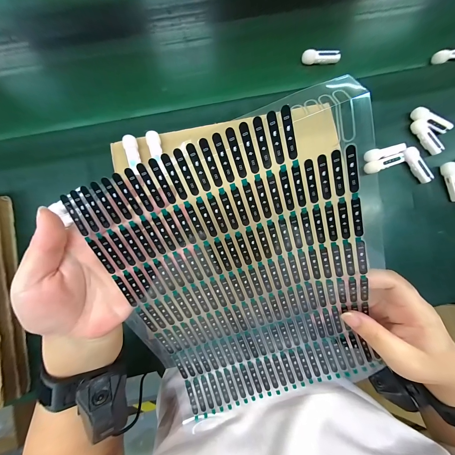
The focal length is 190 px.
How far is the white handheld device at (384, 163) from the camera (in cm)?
32.6
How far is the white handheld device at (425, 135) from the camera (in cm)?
32.9
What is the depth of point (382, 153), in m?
0.319
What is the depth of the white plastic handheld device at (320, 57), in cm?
34.3
